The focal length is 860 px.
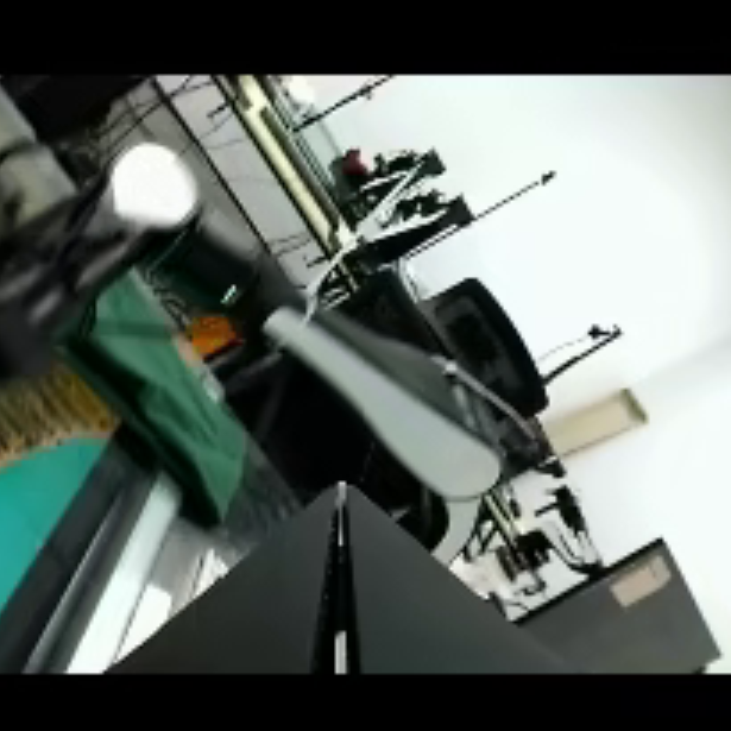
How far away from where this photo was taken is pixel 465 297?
6.089 feet

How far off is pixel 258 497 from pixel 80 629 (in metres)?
0.521

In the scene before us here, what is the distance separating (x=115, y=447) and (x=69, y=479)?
0.369 ft

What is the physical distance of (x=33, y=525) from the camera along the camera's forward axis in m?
0.742

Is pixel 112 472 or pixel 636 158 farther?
pixel 636 158

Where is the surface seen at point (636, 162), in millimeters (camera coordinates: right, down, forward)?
(1674, -1257, 5389)

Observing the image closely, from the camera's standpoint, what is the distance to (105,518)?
0.848 m

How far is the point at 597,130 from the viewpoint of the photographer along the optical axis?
5.296 metres

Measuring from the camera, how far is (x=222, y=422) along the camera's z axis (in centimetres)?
114.9

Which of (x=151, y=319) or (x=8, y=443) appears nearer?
(x=8, y=443)

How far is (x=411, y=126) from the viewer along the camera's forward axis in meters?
5.197

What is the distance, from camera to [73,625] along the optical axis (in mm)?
720

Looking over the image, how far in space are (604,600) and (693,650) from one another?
0.979ft

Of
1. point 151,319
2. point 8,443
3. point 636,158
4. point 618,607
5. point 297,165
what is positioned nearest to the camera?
point 8,443

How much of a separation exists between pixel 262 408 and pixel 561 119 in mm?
3960

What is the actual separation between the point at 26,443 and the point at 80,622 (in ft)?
0.578

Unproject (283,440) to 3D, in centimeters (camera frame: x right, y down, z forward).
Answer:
(-18.2, 16.7, 189.9)

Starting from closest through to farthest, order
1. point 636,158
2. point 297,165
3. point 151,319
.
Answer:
point 151,319 < point 297,165 < point 636,158

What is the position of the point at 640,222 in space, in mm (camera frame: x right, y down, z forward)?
(1751, -911, 5556)

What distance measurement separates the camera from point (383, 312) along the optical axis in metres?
1.838

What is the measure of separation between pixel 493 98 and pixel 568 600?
159.83 inches

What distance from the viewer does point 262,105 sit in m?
2.887
